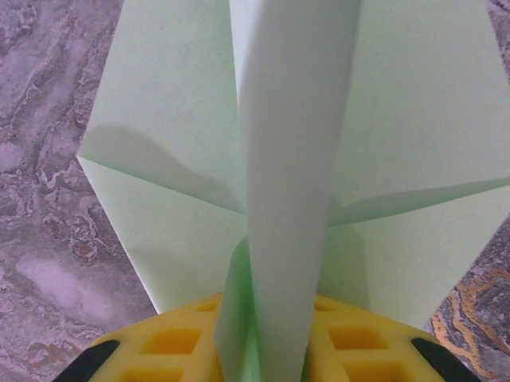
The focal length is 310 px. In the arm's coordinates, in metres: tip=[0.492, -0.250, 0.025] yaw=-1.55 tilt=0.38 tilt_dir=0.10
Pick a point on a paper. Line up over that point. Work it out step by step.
Paper: pixel (424, 138)
Spot straight below the gripper: (263, 308)
Error right in the image ≈ 0.041 m
Error up in the image ≈ 0.049 m
Image right, in the arm's axes = (cos(yaw), sin(yaw)) = (cos(-1.55), sin(-1.55)) = (0.021, -1.000)
Image up, in the arm's axes = (-sin(yaw), cos(yaw)) = (1.000, 0.021)
Move = error right * image right + error up * image up = 0.041 * (0.021, -1.000) + 0.049 * (1.000, 0.021) = (0.050, -0.040) m
Goal = tip + move = (0.492, -0.250) + (0.050, -0.040) = (0.542, -0.290) m
Length of the move = sqrt(0.050^2 + (-0.040)^2) = 0.064 m
Lined up before the move (within 0.02 m)? 0.064 >= 0.02, so no
